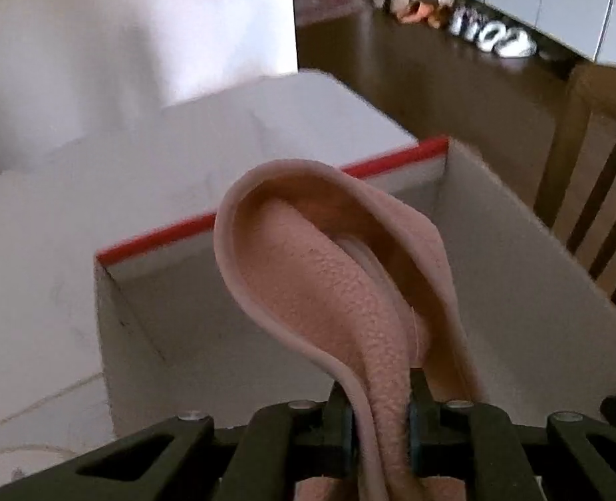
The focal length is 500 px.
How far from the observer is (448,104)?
71.06 inches

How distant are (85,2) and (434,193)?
3.340 ft

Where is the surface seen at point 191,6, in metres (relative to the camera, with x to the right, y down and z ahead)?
(-0.297, -0.585, 1.082)

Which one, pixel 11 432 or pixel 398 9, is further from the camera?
pixel 398 9

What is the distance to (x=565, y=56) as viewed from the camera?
1.833 metres

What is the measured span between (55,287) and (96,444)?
0.142 metres

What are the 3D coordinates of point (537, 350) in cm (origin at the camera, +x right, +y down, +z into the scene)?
(12.2, 5.4, 24.3)

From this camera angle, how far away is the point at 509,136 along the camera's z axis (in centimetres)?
164.3

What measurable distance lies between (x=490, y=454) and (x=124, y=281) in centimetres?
21.7

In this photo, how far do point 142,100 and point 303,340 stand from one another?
1.202 meters

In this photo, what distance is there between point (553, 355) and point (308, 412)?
7.16 inches

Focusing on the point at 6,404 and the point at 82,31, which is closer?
the point at 6,404

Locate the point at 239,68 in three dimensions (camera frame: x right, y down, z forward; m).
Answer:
(-0.194, -0.482, 1.264)

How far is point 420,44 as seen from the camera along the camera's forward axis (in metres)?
2.164

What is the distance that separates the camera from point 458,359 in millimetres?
147

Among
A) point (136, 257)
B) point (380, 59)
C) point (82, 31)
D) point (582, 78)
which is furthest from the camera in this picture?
point (380, 59)

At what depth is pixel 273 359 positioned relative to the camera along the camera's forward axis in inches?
12.05

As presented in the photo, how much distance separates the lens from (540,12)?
5.807ft

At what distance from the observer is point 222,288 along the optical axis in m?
0.281

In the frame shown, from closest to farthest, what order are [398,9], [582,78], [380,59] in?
[582,78], [380,59], [398,9]

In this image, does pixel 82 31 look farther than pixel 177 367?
Yes

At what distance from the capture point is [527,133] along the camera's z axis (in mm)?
1650

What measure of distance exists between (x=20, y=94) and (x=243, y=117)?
2.738 ft
